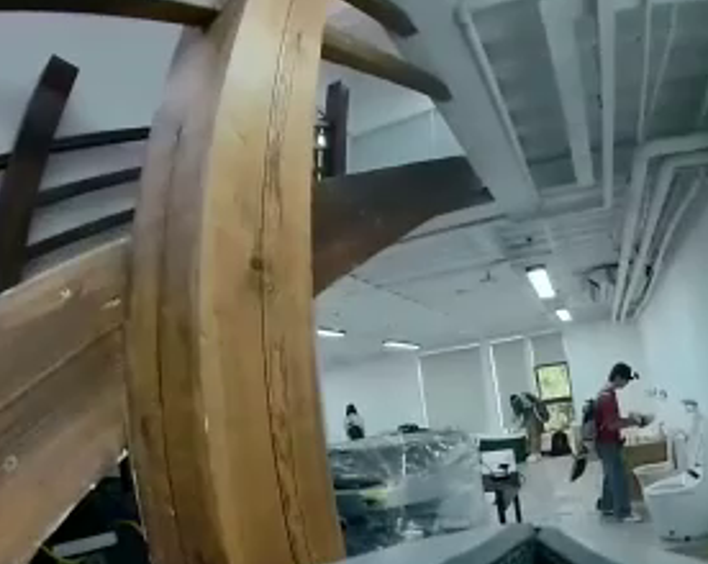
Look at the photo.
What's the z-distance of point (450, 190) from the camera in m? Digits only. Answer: 1.54
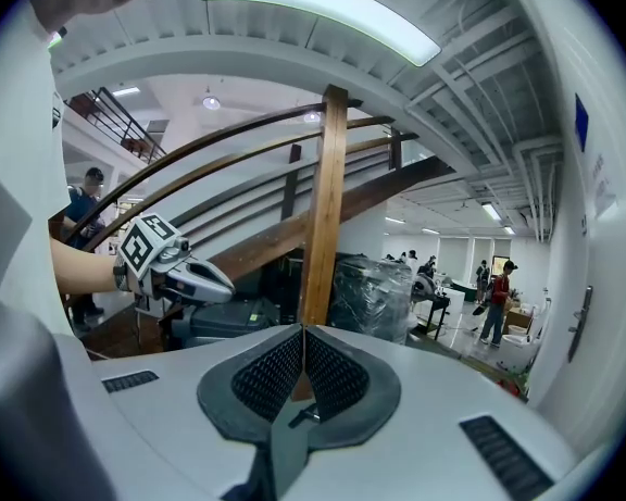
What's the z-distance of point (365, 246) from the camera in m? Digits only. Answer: 2.74
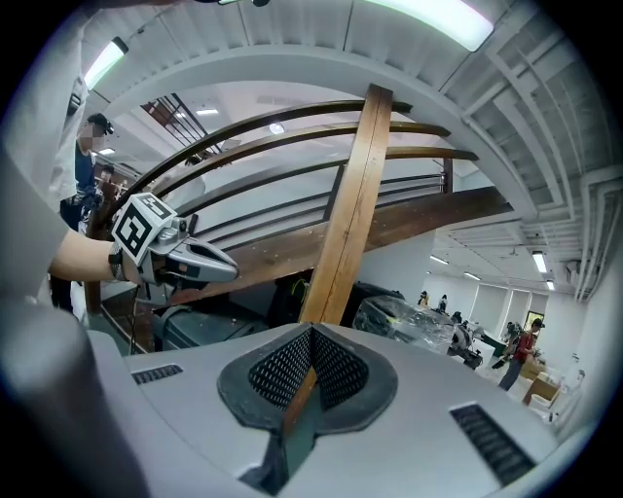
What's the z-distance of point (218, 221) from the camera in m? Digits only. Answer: 1.91
